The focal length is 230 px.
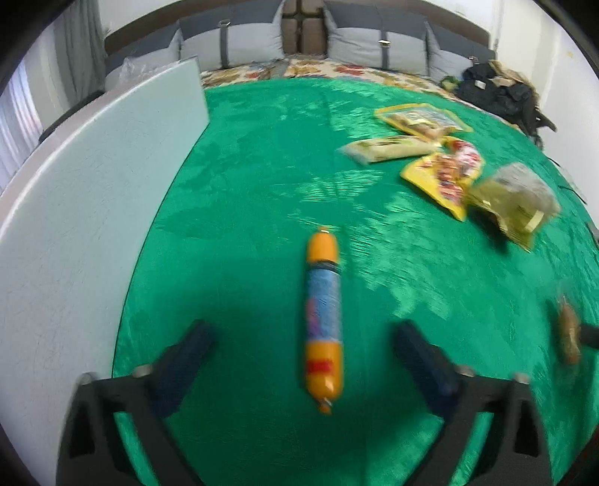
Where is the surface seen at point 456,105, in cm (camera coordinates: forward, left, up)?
(37.3, -37.3, 36.7)

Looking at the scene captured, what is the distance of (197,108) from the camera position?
8.32 inches

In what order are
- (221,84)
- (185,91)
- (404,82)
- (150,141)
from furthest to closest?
(404,82), (221,84), (185,91), (150,141)

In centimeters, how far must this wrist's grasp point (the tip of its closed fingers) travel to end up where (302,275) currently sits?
2.4

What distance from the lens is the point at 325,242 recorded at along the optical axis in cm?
13.2

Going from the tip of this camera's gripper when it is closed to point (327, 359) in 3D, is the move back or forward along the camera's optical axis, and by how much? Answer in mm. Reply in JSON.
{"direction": "back", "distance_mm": 34}

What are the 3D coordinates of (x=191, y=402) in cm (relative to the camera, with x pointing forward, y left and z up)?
(9.2, 5.7, -7.5)

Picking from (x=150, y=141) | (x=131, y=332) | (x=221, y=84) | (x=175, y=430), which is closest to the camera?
(x=175, y=430)

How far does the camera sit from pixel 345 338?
113 millimetres

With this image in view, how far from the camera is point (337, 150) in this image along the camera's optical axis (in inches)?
8.12

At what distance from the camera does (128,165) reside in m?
0.12

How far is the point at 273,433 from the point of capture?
0.09 meters

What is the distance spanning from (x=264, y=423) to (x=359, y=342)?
6.4cm

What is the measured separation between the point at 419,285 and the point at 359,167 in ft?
0.39

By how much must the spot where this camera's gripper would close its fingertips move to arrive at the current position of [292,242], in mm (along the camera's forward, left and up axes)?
(15, 6, 44)

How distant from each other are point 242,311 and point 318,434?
76mm

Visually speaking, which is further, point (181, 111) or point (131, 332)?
point (181, 111)

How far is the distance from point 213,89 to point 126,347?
0.49 meters

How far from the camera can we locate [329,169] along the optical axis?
0.19 metres

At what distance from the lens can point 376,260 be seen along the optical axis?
138mm

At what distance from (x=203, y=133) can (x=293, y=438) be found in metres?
0.31

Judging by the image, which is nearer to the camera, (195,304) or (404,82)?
(195,304)

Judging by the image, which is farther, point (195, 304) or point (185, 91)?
point (185, 91)

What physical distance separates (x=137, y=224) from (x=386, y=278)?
17.6 cm

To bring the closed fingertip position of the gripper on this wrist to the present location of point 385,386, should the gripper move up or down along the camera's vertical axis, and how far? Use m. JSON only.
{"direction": "down", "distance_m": 0.031}

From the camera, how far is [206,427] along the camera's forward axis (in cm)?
8.5

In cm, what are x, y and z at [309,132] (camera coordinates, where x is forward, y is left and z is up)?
(22.8, -0.7, 13.7)
